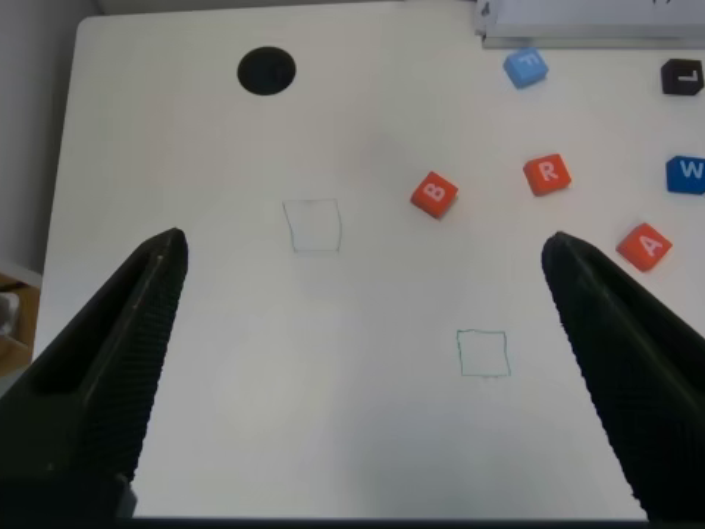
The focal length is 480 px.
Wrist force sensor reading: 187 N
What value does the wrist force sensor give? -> The wrist force sensor reads 187 N.
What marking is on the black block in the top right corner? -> It has a white letter L on it.
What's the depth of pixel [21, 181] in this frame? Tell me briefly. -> Around 0.416 m.
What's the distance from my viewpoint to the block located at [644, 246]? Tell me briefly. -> 0.414 m or so.
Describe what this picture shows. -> Between two black gripper fingers, a white table holds several colourful lettered blocks, along with two hand-drawn square outlines and a black circle.
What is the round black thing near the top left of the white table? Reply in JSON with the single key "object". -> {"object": "round black hole or disc"}
